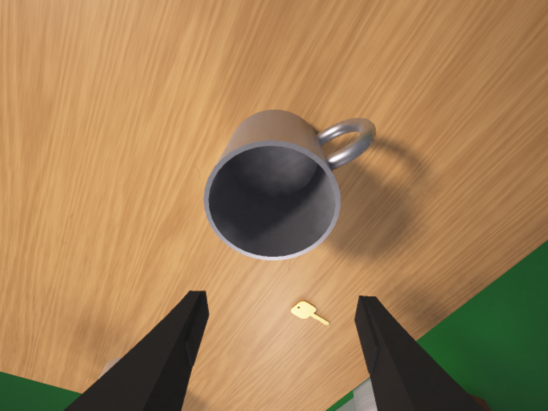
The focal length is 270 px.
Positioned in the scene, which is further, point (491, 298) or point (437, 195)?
point (491, 298)

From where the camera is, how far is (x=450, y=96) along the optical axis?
8.66 inches

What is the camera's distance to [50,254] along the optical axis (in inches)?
12.20

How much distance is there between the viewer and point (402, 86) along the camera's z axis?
217 mm

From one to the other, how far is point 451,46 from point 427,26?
0.080 feet

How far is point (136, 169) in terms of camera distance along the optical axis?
25.7cm

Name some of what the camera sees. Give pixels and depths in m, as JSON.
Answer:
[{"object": "mug", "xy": [279, 184], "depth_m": 0.257}, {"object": "key", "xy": [306, 311], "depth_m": 0.341}]

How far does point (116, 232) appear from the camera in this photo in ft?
0.960

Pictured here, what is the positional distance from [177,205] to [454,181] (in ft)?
0.874

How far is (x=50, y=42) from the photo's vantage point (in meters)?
0.207

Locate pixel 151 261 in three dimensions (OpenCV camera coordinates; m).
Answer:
(-0.140, 0.064, 0.312)

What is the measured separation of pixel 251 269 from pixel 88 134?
0.206m

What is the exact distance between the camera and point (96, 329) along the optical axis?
14.66 inches

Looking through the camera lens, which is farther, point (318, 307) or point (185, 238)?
point (318, 307)

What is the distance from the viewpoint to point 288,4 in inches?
7.60

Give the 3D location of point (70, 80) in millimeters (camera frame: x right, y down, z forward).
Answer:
(-163, -100, 220)

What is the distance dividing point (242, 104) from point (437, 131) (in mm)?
167

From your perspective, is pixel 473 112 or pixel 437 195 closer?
pixel 473 112
